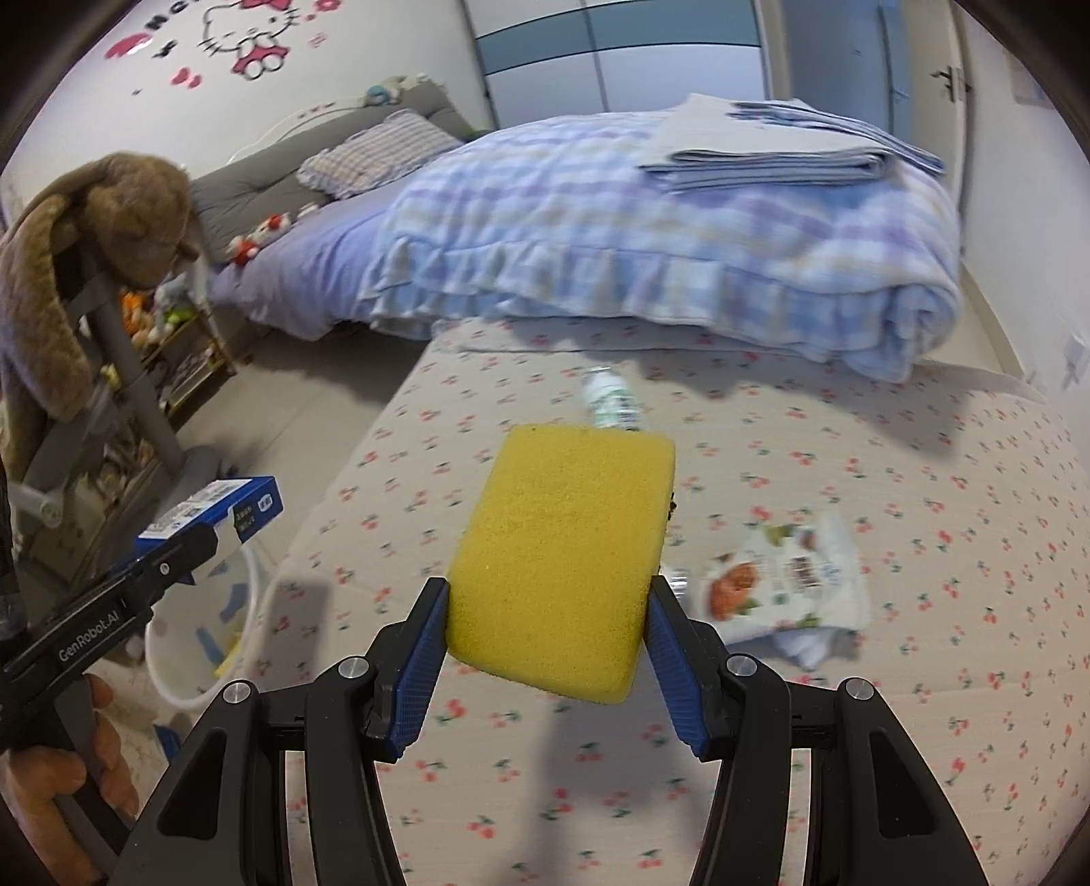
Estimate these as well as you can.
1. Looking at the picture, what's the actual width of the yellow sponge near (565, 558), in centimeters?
5.9 cm
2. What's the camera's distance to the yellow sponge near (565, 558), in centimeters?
11.8 cm
